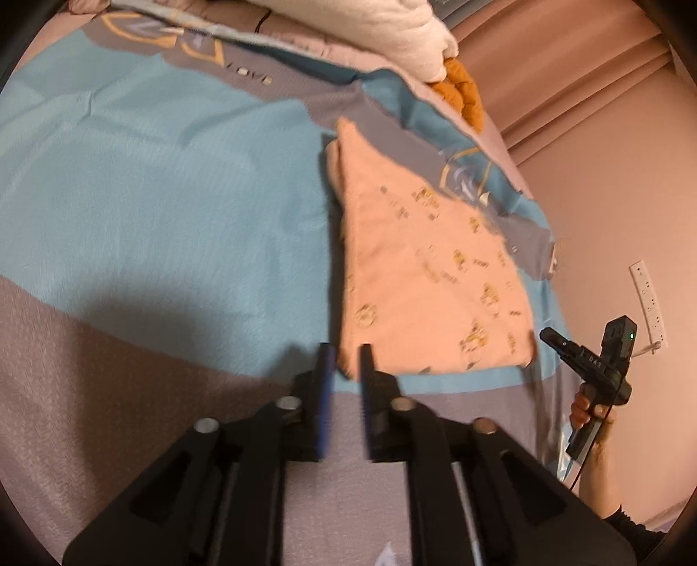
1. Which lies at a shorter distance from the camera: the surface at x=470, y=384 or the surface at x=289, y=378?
surface at x=289, y=378
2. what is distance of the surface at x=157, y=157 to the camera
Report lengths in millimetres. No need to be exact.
123
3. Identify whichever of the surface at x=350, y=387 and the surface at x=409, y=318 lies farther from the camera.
surface at x=409, y=318
